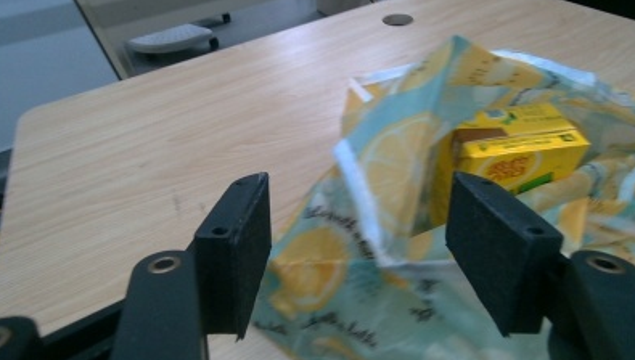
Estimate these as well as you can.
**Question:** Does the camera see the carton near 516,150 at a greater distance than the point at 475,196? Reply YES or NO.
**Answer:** YES.

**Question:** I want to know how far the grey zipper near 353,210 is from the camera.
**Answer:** Can't see any grey zipper.

